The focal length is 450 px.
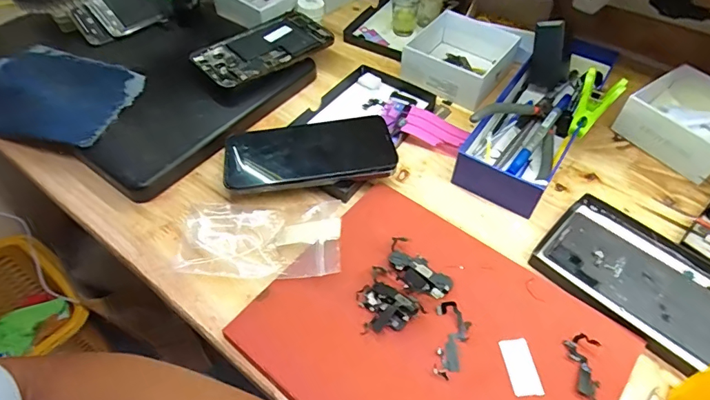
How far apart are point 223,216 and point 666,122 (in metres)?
0.43

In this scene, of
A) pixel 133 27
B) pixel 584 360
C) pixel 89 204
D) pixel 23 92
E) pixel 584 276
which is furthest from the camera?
pixel 133 27

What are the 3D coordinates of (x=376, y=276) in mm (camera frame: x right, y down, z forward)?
(17, 61, 357)

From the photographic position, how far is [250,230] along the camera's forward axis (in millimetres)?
392

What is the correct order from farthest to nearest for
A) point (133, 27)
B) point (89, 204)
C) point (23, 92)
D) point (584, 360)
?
point (133, 27) > point (23, 92) > point (89, 204) > point (584, 360)

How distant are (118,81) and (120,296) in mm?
375

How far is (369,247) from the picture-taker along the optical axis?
1.220 feet

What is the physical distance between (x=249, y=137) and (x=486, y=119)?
236 mm

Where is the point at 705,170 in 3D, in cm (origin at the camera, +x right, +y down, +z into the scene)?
(32.9, -2.8, 42.1)

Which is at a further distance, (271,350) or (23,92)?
(23,92)

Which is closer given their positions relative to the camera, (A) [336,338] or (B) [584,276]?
(A) [336,338]

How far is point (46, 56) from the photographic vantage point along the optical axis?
49.3cm

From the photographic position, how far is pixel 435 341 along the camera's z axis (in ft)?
1.08

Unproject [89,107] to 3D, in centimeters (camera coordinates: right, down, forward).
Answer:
(-27.1, -9.4, 45.7)

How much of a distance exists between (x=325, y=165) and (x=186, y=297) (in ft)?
0.54

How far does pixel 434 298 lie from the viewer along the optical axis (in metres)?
0.35

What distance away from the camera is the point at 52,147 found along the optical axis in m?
0.44

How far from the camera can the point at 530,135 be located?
456mm

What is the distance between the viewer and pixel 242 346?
336mm

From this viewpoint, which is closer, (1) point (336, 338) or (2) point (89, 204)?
(1) point (336, 338)

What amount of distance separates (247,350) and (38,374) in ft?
0.42

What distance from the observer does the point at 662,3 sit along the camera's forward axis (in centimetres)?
46.7

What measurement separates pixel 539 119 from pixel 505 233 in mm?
143
